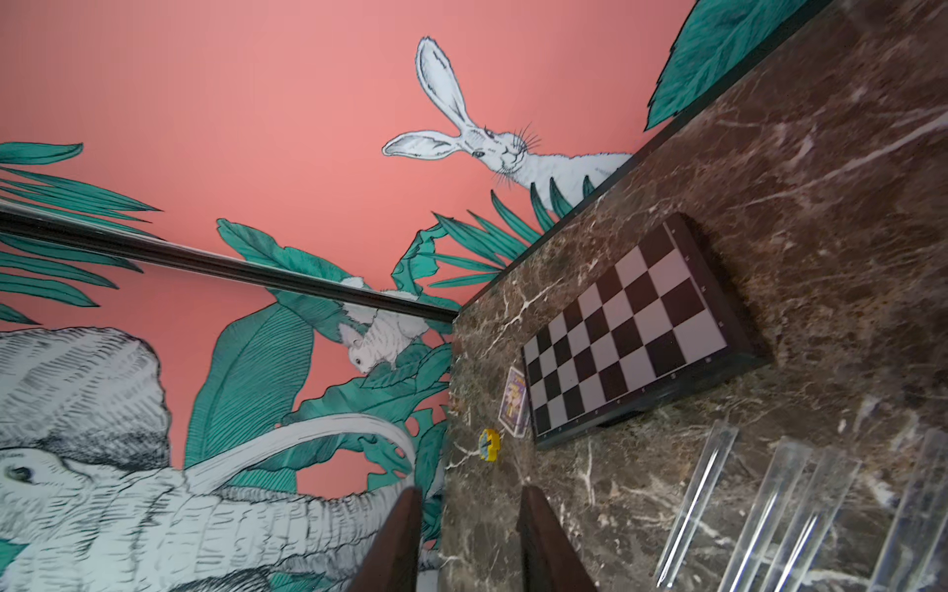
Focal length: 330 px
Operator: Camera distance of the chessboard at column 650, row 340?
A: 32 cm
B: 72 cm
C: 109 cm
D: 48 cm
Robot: A
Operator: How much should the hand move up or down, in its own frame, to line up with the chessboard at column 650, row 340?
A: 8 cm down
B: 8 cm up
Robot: A
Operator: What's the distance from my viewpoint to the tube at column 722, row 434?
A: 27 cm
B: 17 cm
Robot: A
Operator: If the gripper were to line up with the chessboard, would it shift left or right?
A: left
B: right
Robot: B
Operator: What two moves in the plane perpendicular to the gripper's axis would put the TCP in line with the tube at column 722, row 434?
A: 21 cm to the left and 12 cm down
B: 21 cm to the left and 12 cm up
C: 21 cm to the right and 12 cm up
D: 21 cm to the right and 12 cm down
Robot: D
